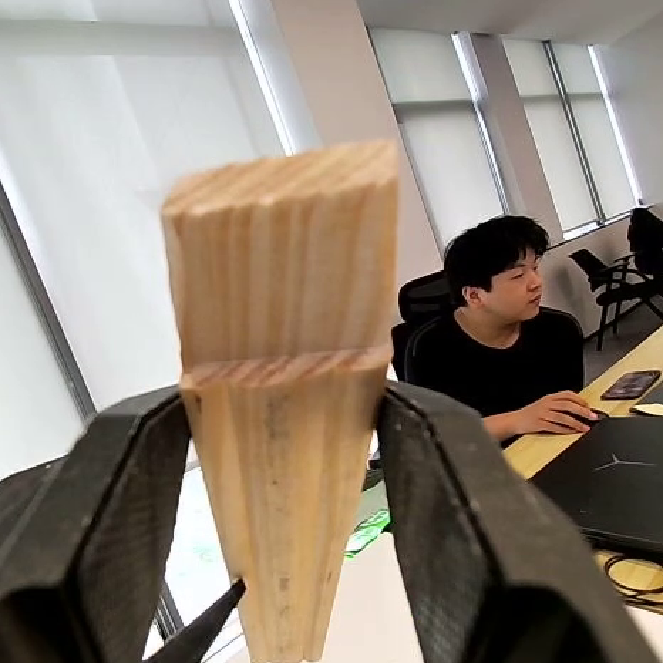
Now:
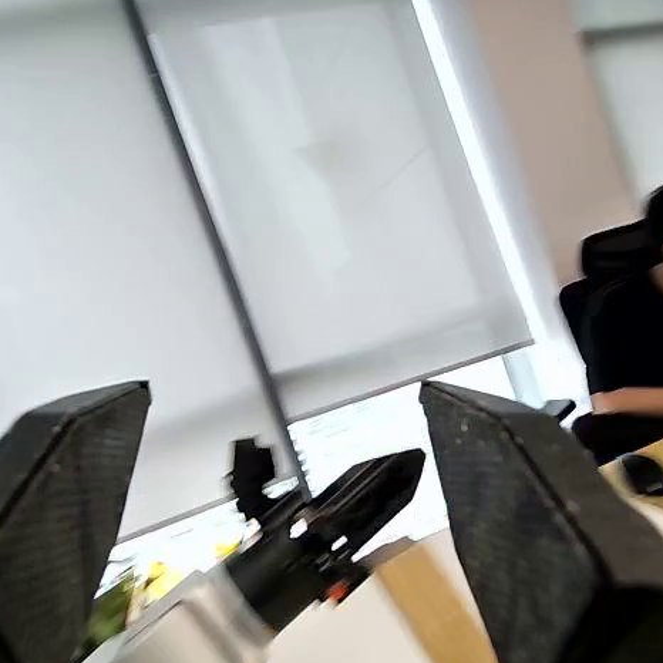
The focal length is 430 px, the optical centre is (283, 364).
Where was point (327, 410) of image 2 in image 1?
hidden
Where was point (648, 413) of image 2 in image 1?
hidden
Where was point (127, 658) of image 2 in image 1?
out of view
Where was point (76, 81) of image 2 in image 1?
out of view
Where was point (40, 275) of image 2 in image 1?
out of view
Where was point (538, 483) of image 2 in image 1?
on the gripper
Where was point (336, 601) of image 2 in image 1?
out of view
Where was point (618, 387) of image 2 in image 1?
hidden
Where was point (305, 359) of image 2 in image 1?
hidden
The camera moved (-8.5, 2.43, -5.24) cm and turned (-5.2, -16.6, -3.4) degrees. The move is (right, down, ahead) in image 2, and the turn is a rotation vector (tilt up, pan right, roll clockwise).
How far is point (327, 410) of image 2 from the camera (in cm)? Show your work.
Same point in image 1: hidden, so can't triangulate
Depth by eye ≈ 163.7 cm
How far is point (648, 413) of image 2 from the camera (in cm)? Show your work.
Same point in image 1: hidden, so can't triangulate
Depth by eye ≈ 90.5 cm
